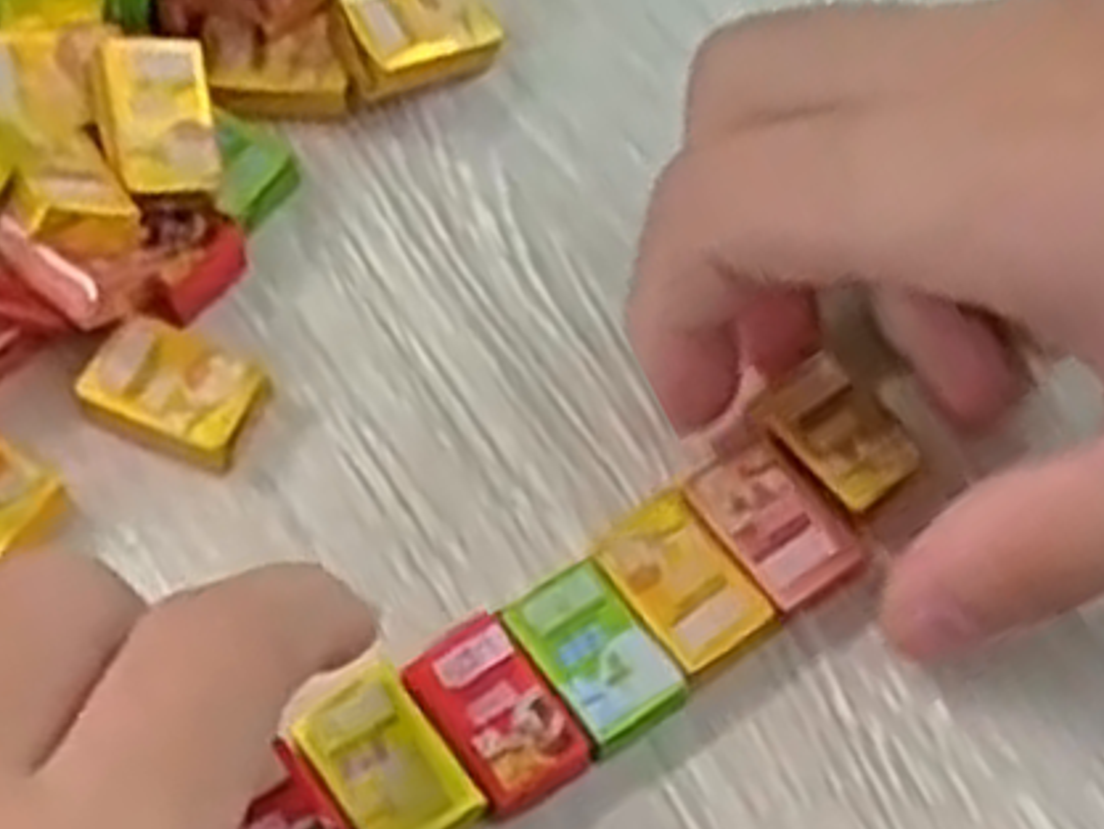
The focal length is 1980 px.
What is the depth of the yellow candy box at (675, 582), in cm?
29.5
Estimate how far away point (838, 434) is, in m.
0.302
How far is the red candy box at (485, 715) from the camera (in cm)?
28.5
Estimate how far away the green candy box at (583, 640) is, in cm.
29.0
